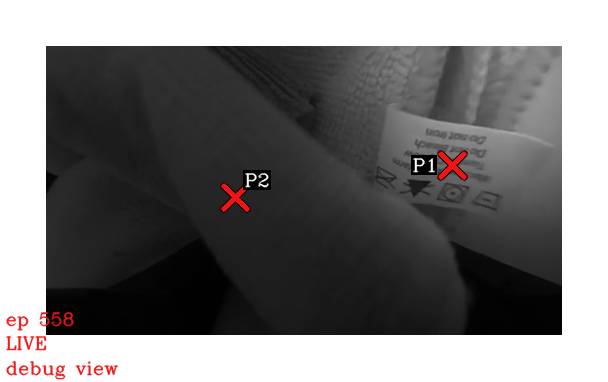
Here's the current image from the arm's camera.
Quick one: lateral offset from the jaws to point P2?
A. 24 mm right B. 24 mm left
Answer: B. 24 mm left
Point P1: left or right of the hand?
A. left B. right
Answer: B. right
